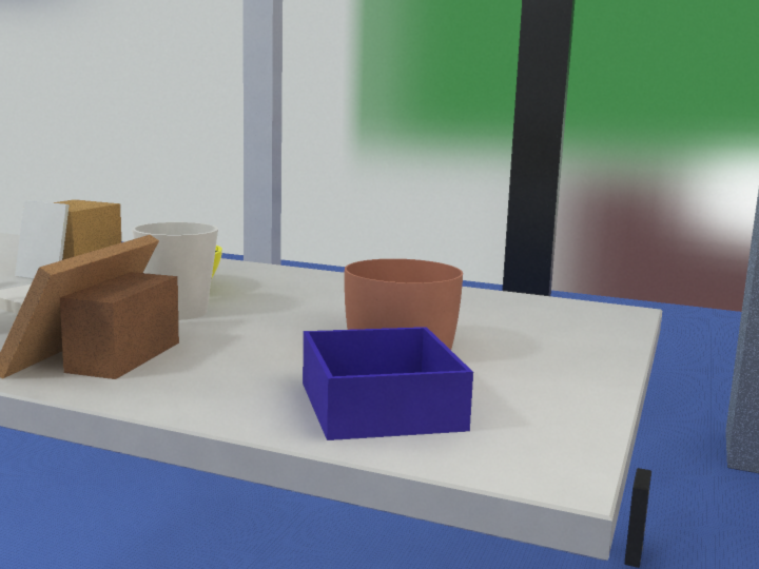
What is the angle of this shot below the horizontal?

13 degrees

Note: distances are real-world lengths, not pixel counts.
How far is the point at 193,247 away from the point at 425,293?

270mm

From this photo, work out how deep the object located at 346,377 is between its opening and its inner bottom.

43mm

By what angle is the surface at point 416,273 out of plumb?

2 degrees

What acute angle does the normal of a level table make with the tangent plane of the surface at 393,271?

1 degree

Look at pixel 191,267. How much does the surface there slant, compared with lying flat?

82 degrees

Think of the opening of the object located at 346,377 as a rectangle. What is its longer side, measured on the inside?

113mm

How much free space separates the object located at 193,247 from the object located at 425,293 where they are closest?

168mm

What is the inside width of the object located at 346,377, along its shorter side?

100mm

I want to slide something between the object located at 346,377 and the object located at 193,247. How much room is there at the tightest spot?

228mm

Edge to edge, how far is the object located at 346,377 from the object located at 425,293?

26mm

